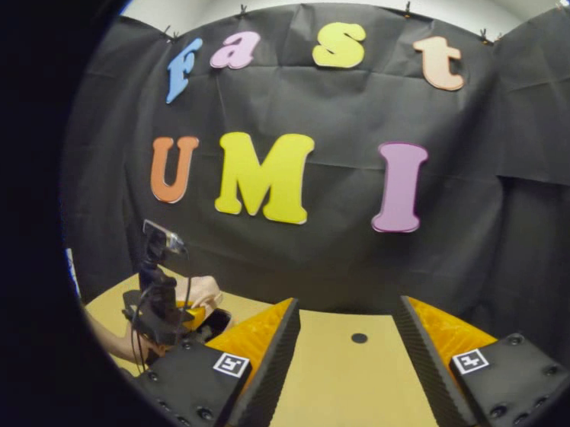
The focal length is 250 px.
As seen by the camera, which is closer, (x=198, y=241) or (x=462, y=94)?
(x=462, y=94)

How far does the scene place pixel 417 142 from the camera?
69.2 cm

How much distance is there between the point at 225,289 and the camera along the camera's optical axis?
3.219 ft

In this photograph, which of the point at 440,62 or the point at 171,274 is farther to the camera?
the point at 171,274

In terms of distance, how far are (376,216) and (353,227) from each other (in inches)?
3.35

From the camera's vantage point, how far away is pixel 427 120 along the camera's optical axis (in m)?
0.67

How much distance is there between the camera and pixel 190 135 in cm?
92.6

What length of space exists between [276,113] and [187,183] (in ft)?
1.51

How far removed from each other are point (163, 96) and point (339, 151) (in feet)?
2.89

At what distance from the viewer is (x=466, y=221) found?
73.0 cm

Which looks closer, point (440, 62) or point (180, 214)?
point (440, 62)

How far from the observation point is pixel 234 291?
97.2 centimetres

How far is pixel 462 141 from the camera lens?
678mm

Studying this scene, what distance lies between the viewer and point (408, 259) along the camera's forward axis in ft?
2.57

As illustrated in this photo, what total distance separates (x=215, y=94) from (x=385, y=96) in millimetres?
645

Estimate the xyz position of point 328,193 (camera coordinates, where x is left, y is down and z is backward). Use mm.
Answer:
(-141, -75, -799)

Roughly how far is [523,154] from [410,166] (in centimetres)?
46.7

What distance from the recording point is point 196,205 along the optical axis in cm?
94.6

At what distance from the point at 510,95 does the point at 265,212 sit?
1.11m

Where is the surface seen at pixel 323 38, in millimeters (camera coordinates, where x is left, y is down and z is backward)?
(-91, -745, -715)

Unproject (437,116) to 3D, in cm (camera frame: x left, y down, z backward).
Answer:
(-48.5, -38.0, -65.9)
